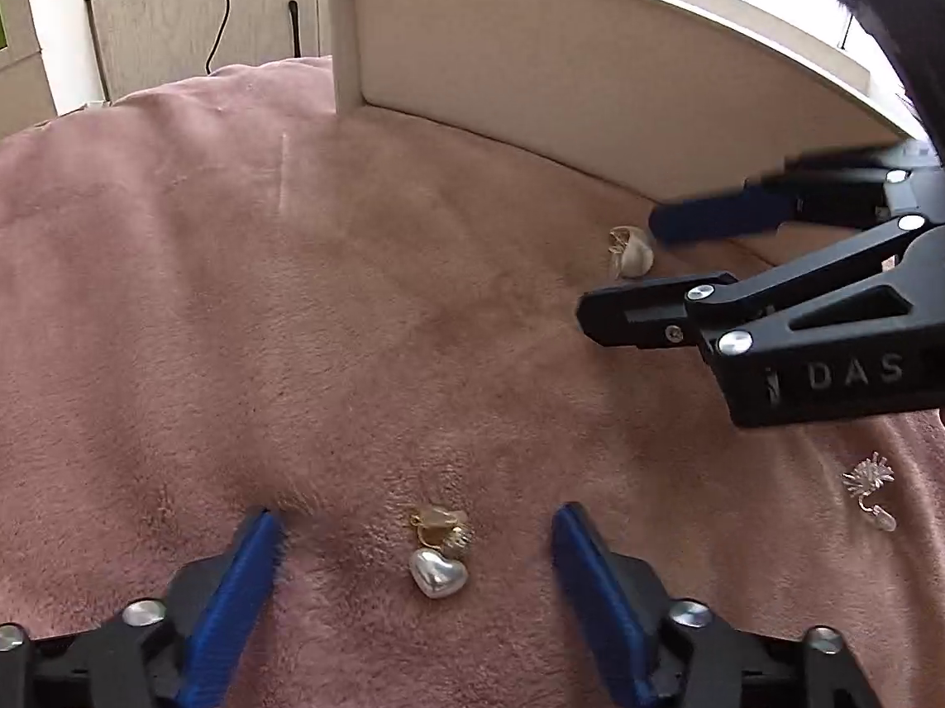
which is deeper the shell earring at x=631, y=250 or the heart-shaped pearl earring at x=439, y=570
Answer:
shell earring
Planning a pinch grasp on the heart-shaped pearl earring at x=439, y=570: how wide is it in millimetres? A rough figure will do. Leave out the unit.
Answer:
13
